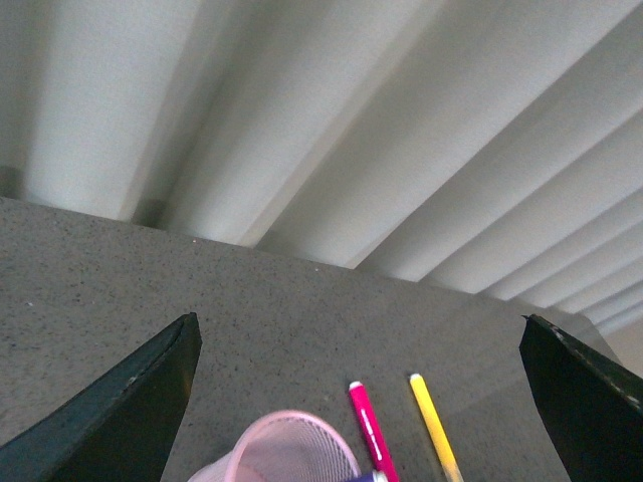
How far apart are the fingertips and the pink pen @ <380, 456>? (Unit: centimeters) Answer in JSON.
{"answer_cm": 31.9}
